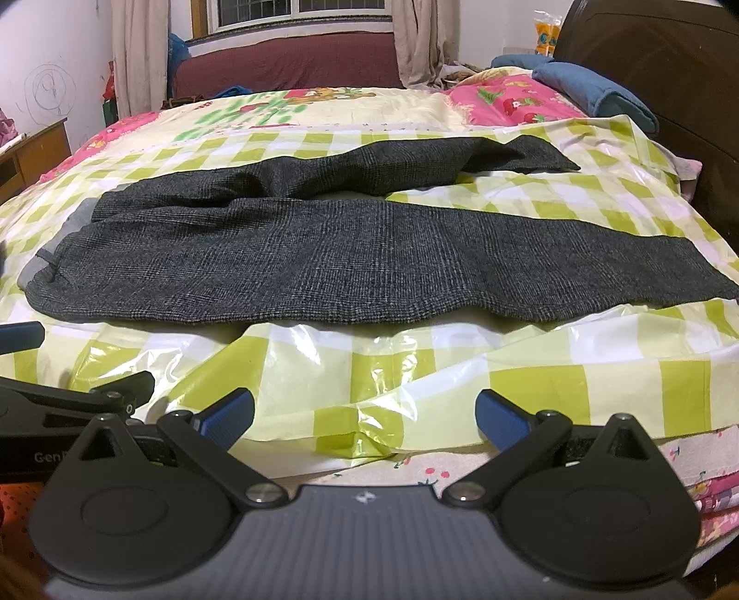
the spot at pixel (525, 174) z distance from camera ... 46.1 cm
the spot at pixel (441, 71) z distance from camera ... 175.0 cm
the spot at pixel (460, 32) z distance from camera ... 164.9 cm
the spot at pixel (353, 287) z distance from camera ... 26.2 cm
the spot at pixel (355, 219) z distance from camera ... 33.6 cm
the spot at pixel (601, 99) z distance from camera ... 48.8 cm
